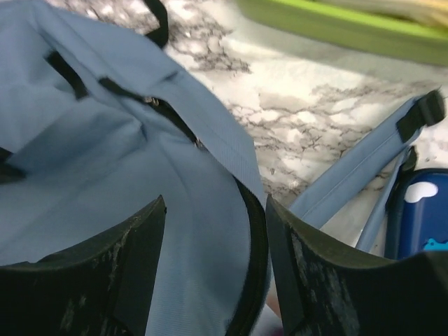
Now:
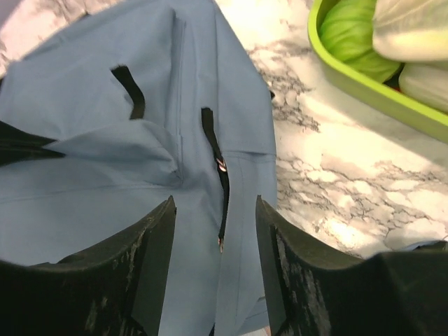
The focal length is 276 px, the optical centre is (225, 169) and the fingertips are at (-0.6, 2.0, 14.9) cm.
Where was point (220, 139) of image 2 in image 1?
[135, 88]
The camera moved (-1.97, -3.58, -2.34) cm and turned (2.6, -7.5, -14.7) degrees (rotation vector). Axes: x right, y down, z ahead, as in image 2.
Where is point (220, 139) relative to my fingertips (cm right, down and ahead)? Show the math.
Same point in image 1: (135, 88)
Lens distortion: small
With the camera's turn undone = (135, 88) rotated by (-2.6, 7.5, 14.7) degrees = (195, 89)
Disparity in y = 89 - 139 = -50 px
Pixels from centre = 89 - 169 = -80 px
Depth = (focal length * move down - pixels from centre * move ahead) / disparity = (276 * (-3.58) - (-80) * (-2.34)) / (-50) = (-988.08 - 187.2) / (-50) = -1175.28 / (-50) = 23.5 cm
Right of the camera = (x - centre x) * depth / focal length = (220 - 225) * 23.5 / 276 = -0.4 cm
Down from the camera = (y - centre y) * depth / focal length = (139 - 169) * 23.5 / 276 = -2.6 cm
From the fingertips = (right, down, depth) - fingertips = (-0.4, -2.6, 23.5) - (-0.6, 2.0, 14.9) = (0.2, -4.6, 8.6) cm
Between the fingers? no
